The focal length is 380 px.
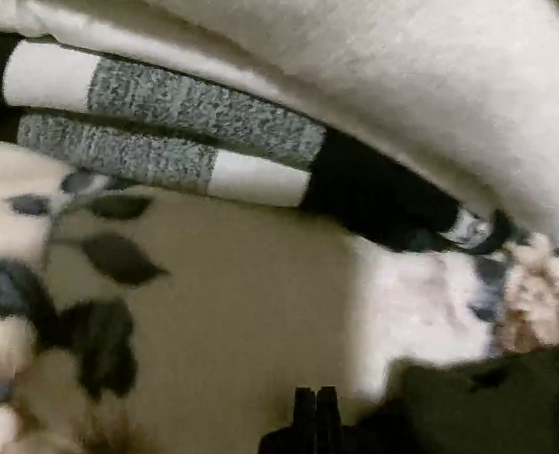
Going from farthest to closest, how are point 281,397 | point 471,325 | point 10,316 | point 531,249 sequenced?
point 531,249 → point 471,325 → point 281,397 → point 10,316

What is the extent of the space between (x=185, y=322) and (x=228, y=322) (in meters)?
0.02

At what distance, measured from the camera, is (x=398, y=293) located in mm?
181

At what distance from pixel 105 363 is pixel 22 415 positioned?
0.04m

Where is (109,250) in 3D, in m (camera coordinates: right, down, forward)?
(-0.065, 0.007, 0.133)

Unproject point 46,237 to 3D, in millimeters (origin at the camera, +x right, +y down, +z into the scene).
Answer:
(-89, 0, 124)

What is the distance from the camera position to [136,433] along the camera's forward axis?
0.11 m

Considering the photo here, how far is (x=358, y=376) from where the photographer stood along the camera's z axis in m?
0.16

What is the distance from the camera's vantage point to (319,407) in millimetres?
108

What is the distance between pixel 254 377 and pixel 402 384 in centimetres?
7.4

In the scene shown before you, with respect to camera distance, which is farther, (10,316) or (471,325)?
(471,325)

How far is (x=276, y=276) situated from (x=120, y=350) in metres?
0.07

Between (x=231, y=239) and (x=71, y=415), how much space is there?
0.09 metres

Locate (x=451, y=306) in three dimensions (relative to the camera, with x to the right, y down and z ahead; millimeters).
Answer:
(98, 43, 194)

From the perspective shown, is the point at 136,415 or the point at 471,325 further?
the point at 471,325

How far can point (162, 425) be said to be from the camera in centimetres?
11.9

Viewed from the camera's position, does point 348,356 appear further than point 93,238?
Yes

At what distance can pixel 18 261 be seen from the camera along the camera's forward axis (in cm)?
11.7

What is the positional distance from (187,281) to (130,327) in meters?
0.03

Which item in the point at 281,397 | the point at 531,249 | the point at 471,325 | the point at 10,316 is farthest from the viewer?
the point at 531,249

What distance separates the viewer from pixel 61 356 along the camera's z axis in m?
0.11

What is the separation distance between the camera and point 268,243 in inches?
6.27

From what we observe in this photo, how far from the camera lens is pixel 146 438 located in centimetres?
11.5
